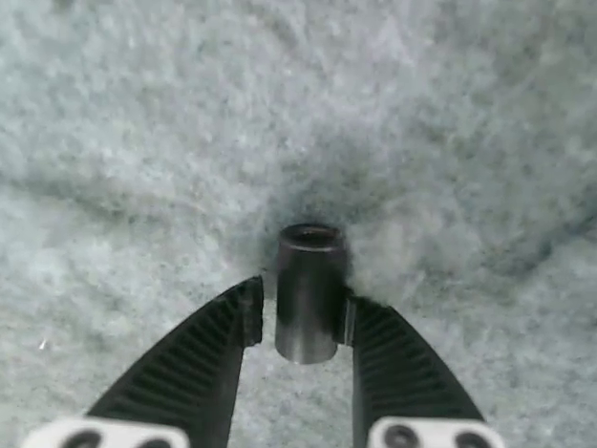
distance from camera to the black sleeve at (309, 292)?
[a] 7.8 cm [b] 11.2 cm
[b]
Which one's nearer, point (242, 394) or point (451, 206)?
[a] point (451, 206) [b] point (242, 394)
[a]
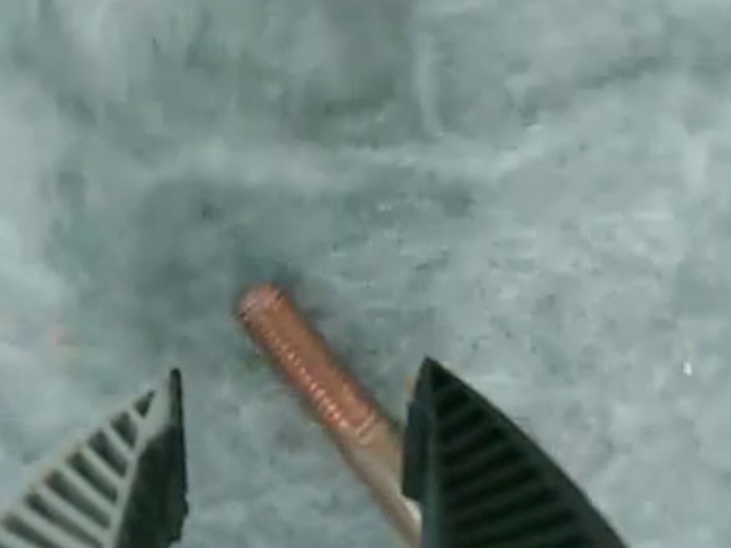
distance from camera to point (40, 434)?
[a] 14.9 cm [b] 26.2 cm
[a]
Which one's nearer, point (441, 538) or the bolt at (310, 368)?
[a] the bolt at (310, 368) [b] point (441, 538)
[b]
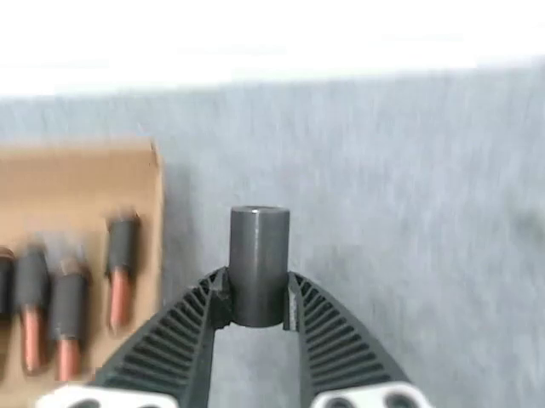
distance from camera to the box at (77, 178)?
[a] 25.5 cm [b] 15.8 cm
[a]
Which one's nearer, the dark grey sleeve at (261, 254) or point (321, 74)?
[a] the dark grey sleeve at (261, 254) [b] point (321, 74)
[a]
